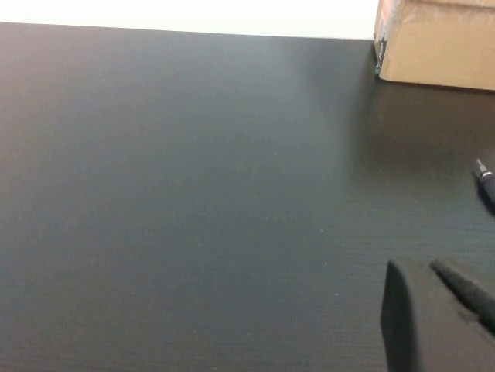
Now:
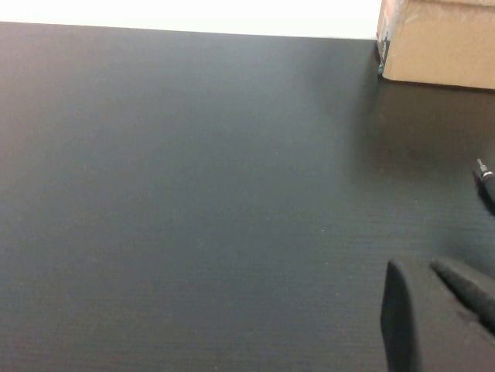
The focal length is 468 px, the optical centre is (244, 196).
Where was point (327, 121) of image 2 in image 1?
[325, 121]
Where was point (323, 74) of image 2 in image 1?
[321, 74]
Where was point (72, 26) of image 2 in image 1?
[69, 27]
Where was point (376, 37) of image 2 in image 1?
[373, 38]
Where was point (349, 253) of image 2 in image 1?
[350, 253]
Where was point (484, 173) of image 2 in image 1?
[483, 174]
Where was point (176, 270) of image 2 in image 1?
[177, 271]
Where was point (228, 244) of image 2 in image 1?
[228, 245]
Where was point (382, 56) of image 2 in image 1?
[379, 56]
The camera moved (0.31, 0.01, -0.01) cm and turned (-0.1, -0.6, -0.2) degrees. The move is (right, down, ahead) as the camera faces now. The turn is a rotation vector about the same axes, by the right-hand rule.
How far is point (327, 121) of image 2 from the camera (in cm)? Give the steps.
Match in image 1: (325, 121)
Lens distortion: small
Corrected for the turn = (325, 121) rotated by (0.1, 0.6, 0.2) degrees = (330, 120)
Shift in x = 330 - 327 = 3 px, too small to triangulate
Depth ≈ 43.6 cm
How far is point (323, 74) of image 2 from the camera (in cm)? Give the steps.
Match in image 1: (321, 74)
Lens distortion: small
Corrected for the turn = (321, 74) rotated by (0.1, 0.6, 0.2) degrees = (327, 73)
Shift in x = 327 - 323 = 4 px, too small to triangulate
Depth ≈ 50.7 cm
